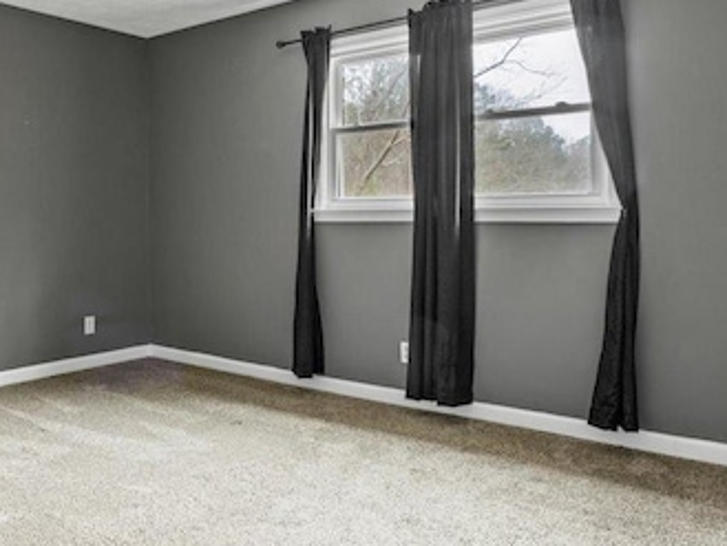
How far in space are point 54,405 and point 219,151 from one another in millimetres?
2042

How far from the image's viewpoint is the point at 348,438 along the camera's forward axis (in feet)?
12.2

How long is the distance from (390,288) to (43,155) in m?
2.61

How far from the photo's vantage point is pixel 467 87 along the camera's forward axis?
3.92 metres

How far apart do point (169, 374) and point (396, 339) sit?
172cm

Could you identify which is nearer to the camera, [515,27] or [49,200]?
[515,27]

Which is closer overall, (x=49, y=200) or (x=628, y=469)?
(x=628, y=469)

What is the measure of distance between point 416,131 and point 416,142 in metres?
0.06

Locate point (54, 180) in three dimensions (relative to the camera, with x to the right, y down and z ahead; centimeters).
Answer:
(-219, -66, 500)

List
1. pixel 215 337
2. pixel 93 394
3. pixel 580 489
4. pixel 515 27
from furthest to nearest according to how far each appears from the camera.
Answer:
pixel 215 337 → pixel 93 394 → pixel 515 27 → pixel 580 489

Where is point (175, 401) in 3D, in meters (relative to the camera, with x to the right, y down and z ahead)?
(-1.13, 0.76, 4.38)

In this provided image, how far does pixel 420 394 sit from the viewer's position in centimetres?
414

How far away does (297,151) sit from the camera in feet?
15.6

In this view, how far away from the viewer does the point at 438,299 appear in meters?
4.04

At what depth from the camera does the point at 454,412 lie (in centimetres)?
412

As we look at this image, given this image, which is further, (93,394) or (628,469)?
(93,394)

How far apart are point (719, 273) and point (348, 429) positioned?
191cm

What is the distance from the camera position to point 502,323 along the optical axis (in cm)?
393

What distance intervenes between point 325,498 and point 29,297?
2971mm

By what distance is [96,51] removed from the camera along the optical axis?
523cm

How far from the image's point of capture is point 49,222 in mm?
4991

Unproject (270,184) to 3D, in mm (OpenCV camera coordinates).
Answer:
(-638, -608, 4921)

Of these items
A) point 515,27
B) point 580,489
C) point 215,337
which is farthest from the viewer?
point 215,337
